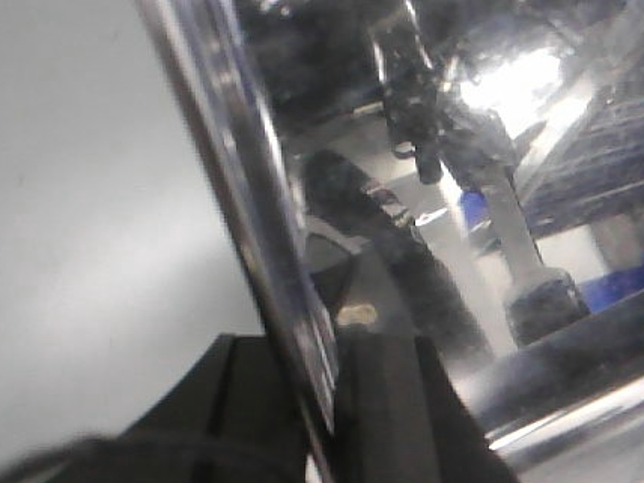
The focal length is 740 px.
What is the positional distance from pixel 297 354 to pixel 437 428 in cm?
2.3

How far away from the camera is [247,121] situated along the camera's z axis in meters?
0.157

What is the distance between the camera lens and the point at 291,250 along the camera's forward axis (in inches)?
5.38

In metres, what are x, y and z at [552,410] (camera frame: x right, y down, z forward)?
(0.059, 0.043, 0.191)

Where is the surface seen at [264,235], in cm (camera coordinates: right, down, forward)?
(-1.0, -0.1, 12.7)

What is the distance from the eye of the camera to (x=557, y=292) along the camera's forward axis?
0.188m

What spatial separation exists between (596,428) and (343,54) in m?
0.111

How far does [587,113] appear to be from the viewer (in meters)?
0.182

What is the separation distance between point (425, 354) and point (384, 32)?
8.3cm

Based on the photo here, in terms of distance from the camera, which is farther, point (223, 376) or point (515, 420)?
point (515, 420)

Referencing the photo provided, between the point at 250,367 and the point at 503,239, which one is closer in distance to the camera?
the point at 250,367

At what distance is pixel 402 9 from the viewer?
16.7 cm

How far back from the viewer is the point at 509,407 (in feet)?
0.628

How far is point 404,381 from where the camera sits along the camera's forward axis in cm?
10.1

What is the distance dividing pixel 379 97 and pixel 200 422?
0.098 metres

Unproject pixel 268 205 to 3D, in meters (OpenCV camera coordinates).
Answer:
(-0.011, -0.007, 0.147)

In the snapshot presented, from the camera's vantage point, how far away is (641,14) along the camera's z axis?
0.183 m

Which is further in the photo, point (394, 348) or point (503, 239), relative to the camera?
point (503, 239)

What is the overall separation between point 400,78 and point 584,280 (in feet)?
0.231

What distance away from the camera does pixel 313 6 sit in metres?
0.162

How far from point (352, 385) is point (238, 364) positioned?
18 mm
